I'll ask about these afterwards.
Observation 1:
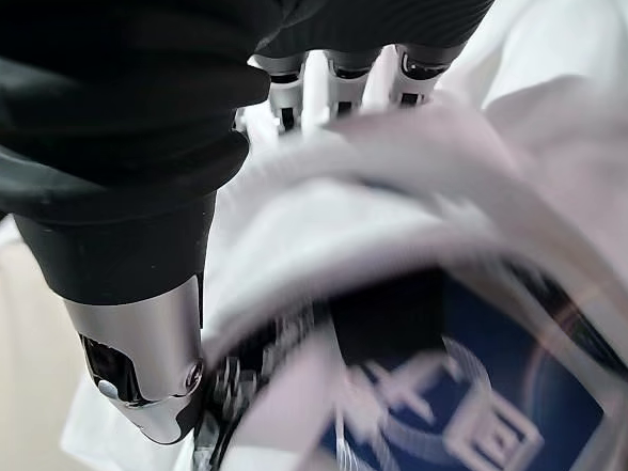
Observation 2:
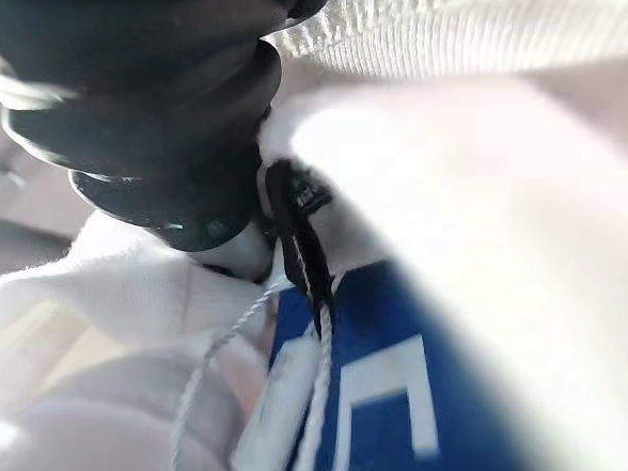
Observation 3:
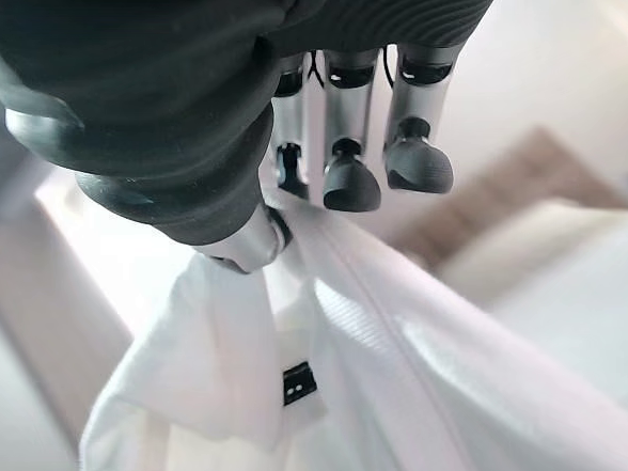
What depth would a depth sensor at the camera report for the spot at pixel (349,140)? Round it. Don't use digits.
Fourteen centimetres.
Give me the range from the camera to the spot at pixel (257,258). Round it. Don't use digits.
Ten centimetres.
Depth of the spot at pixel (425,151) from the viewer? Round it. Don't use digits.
Twelve centimetres.
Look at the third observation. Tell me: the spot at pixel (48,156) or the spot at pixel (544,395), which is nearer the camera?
The spot at pixel (48,156).
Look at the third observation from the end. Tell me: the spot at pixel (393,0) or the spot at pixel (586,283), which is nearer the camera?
The spot at pixel (393,0).
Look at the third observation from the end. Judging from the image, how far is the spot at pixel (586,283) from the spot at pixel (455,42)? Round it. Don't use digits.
Eight centimetres.
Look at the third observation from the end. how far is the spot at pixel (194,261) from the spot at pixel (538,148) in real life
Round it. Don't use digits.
Fourteen centimetres.
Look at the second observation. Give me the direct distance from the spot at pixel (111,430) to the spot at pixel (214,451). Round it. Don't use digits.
Two centimetres.
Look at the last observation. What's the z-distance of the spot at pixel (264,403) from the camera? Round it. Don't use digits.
Twelve centimetres.
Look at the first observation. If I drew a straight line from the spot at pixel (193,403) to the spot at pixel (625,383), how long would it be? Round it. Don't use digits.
Eleven centimetres.
